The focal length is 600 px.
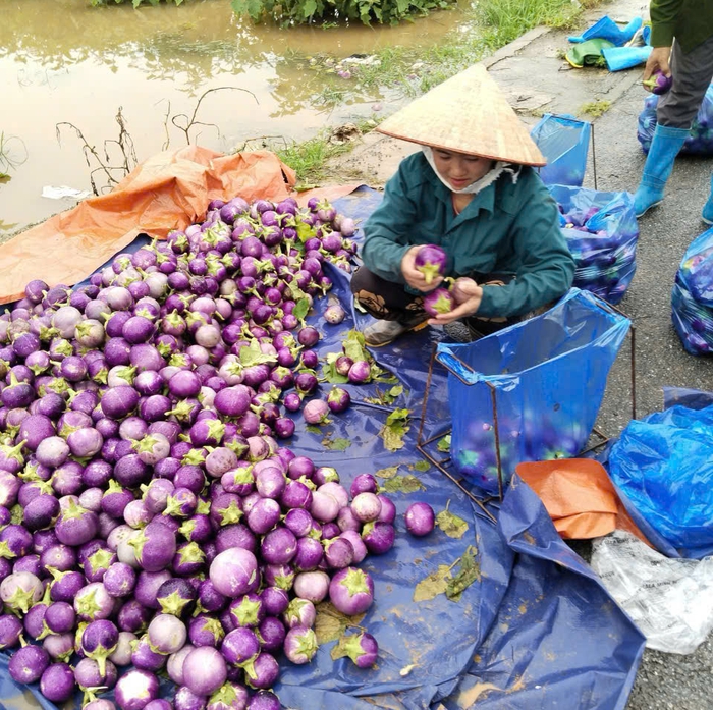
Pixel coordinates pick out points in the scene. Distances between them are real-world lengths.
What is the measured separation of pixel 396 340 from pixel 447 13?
7.79 meters

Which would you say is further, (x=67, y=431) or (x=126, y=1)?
(x=126, y=1)

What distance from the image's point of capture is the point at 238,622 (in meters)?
1.72

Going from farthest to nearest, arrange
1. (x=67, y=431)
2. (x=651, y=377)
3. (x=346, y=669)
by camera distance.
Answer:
(x=651, y=377) → (x=67, y=431) → (x=346, y=669)

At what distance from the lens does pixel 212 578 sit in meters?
1.77

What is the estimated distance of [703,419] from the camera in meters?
2.21

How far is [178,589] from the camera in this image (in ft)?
5.76

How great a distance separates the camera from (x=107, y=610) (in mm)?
1773

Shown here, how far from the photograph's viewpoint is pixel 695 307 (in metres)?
2.71

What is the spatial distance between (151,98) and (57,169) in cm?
186

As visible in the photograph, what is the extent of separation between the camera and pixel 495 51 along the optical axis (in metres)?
7.11

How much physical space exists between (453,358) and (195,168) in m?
2.70

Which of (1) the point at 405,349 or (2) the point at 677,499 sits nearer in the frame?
(2) the point at 677,499

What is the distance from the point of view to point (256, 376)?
2615 millimetres

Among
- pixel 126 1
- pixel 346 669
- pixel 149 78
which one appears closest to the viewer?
pixel 346 669

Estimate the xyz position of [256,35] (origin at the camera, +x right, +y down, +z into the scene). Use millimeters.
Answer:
(-1420, -4525, 8500)

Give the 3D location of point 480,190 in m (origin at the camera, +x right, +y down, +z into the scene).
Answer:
(0.46, -0.61, 2.23)

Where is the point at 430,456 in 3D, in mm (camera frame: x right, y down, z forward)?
(297, 410, 2418)

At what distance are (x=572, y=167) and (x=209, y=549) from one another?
2975 millimetres

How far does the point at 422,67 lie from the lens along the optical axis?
6.97m

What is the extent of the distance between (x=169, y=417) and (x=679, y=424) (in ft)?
6.22

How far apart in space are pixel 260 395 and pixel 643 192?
2.77m

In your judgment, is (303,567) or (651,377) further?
(651,377)
